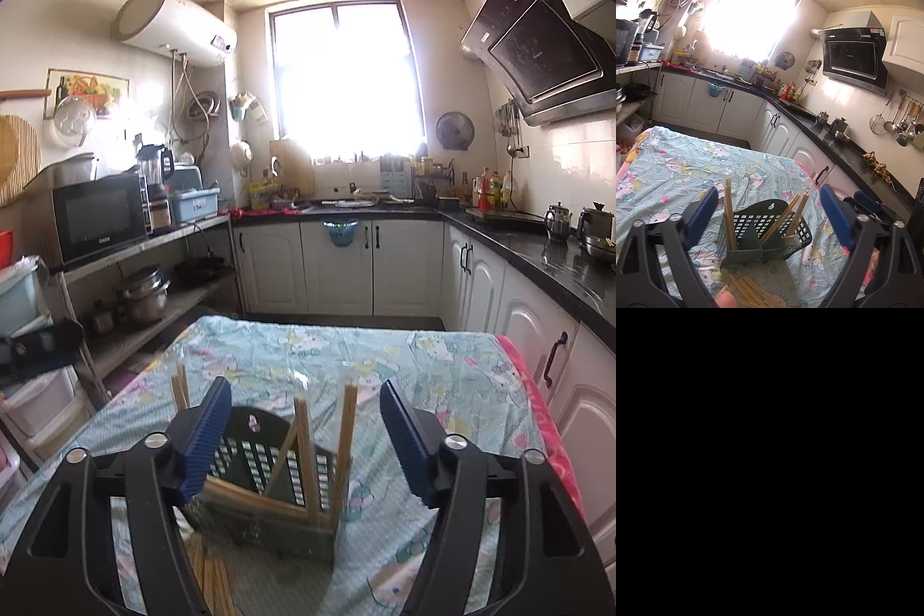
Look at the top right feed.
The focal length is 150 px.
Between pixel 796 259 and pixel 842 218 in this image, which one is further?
pixel 796 259

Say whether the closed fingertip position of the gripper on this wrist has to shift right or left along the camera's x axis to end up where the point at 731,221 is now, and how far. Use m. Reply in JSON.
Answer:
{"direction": "left", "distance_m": 0.064}

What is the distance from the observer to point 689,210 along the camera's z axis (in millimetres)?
78

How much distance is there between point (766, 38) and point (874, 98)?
1714 mm

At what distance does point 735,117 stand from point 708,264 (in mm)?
1572

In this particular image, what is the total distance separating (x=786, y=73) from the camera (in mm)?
1980

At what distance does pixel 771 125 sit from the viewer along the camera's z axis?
136.9cm

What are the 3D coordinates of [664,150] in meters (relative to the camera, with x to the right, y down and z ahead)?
(-0.376, -0.011, 0.422)

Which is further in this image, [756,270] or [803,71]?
[803,71]

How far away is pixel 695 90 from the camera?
1.28 meters

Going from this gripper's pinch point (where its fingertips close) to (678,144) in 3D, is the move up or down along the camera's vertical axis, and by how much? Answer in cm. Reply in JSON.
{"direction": "up", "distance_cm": 6.6}

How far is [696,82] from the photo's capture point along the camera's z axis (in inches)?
48.78

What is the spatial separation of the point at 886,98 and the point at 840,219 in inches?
51.82

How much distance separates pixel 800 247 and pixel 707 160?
0.41 meters

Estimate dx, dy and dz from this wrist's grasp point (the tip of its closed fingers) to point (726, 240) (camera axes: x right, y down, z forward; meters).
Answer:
(-0.065, 0.105, 0.066)

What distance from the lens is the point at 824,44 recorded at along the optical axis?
1248mm

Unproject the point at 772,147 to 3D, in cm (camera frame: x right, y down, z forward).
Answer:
(2.6, -6.2, 129.8)

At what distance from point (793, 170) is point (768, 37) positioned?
2.06 metres

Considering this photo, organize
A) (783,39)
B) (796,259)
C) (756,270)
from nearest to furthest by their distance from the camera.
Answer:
1. (756,270)
2. (796,259)
3. (783,39)

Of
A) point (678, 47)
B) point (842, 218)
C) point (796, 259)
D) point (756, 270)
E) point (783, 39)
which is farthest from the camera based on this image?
point (783, 39)

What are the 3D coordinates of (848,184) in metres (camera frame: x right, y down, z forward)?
(0.367, 0.146, 0.605)

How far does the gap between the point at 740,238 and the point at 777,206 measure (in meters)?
0.13

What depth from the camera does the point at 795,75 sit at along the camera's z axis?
203.3 cm

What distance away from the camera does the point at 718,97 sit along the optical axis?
1.42 metres

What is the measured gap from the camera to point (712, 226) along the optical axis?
0.997 ft

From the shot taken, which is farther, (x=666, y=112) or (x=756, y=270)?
(x=666, y=112)

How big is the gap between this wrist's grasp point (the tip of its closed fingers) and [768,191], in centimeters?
38.8
